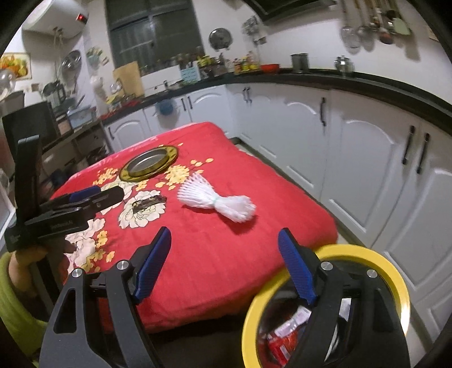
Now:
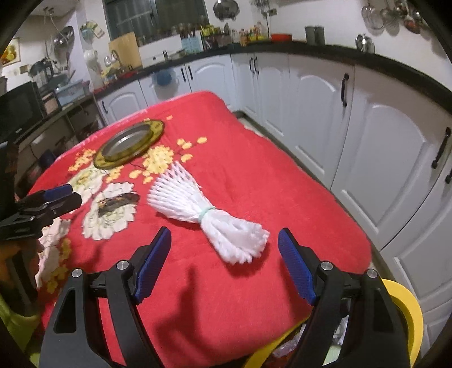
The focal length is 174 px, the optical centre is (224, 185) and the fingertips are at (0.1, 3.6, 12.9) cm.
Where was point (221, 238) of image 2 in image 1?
[227, 208]
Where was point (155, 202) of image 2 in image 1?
[183, 197]
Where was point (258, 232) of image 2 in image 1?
[247, 201]
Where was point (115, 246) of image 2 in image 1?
[150, 230]
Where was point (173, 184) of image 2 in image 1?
[194, 185]
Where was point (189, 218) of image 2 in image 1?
[206, 205]
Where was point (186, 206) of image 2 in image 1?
[204, 197]
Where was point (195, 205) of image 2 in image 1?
[210, 196]
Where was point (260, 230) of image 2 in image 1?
[248, 200]
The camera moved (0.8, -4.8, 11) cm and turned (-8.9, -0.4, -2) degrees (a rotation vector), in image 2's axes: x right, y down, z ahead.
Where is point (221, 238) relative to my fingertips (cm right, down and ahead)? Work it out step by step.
Match in image 1: (227, 208)
Lens distortion: small
With the camera's turn undone = (227, 208) rotated by (8.9, 0.4, 2) degrees = (228, 181)
Shift in y = 181 - 238 = -57 px
Pixels from centre = 181 - 185 = -4 px
Depth = (focal length · move down - pixels from centre · move ahead) / shift = (174 · (-4.8) - (-4) · 11) / (-57) = (-835.2 - (-44)) / (-57) = -791.2 / (-57) = 13.9 cm
Right of the camera = (x - centre x) · depth / focal length = (221 - 224) · 13.9 / 174 = -0.2 cm
Down from the camera = (y - centre y) · depth / focal length = (238 - 185) · 13.9 / 174 = 4.2 cm
Offset = (right, down, depth) - fingertips = (-0.2, 4.2, 13.9) - (0.1, 3.6, 12.9) = (-0.3, 0.6, 1.0) cm
Between the fingers? maybe
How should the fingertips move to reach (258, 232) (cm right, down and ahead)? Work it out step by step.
Match in image 1: (247, 201)
Lens distortion: small
With the camera's turn undone = (247, 201) rotated by (8.9, 0.4, 2) degrees = (248, 175)
Shift in y = 175 - 232 = -57 px
Pixels from centre = 175 - 185 = -10 px
Depth = (focal length · move down - pixels from centre · move ahead) / shift = (174 · (-4.8) - (-10) · 11) / (-57) = (-835.2 - (-110)) / (-57) = -725.2 / (-57) = 12.7 cm
Right of the camera = (x - centre x) · depth / focal length = (258 - 224) · 12.7 / 174 = 2.5 cm
Down from the camera = (y - centre y) · depth / focal length = (232 - 185) · 12.7 / 174 = 3.4 cm
Offset = (right, down, depth) - fingertips = (2.5, 3.4, 12.7) - (0.1, 3.6, 12.9) = (2.4, -0.2, -0.2) cm
Between the fingers? maybe
